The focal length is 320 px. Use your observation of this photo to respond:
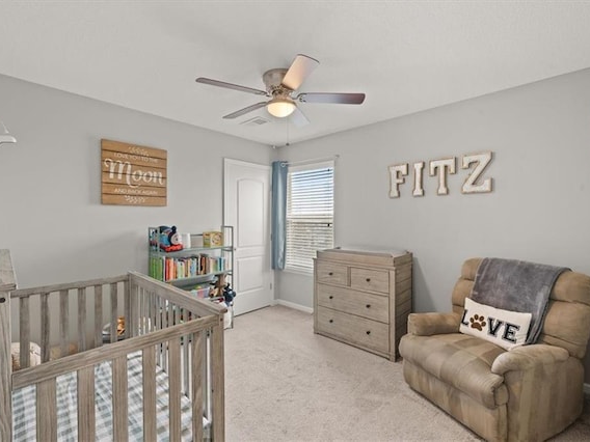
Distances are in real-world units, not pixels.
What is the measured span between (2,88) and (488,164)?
405 centimetres

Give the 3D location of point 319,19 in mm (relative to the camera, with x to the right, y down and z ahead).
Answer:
(135, -1129, 1780)

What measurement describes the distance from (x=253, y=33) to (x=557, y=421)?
2954mm

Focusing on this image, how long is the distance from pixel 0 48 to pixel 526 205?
4030 mm

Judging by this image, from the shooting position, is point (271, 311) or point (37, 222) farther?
point (271, 311)

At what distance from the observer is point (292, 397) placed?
2328mm

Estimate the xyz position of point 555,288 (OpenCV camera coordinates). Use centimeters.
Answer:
(178, 47, 223)

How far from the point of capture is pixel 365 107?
10.4 feet

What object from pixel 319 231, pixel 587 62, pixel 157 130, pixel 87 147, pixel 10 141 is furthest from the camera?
pixel 319 231

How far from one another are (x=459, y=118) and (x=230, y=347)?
3.17 m

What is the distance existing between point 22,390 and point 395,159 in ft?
11.5

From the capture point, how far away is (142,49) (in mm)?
2059

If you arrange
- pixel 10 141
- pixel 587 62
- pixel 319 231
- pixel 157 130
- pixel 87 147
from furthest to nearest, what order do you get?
pixel 319 231 → pixel 157 130 → pixel 87 147 → pixel 587 62 → pixel 10 141

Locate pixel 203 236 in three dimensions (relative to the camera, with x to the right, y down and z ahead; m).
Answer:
(-1.09, 0.18, 3.74)

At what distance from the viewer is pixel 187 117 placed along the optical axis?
3.46 meters

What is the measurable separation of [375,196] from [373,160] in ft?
1.39

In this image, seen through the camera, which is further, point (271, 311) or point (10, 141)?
point (271, 311)

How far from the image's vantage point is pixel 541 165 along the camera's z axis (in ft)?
8.64

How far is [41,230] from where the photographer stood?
8.51 ft

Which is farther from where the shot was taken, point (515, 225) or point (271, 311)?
point (271, 311)

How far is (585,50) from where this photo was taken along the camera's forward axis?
2.16m

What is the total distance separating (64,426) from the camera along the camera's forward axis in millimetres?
1337

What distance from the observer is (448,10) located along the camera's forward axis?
68.0 inches
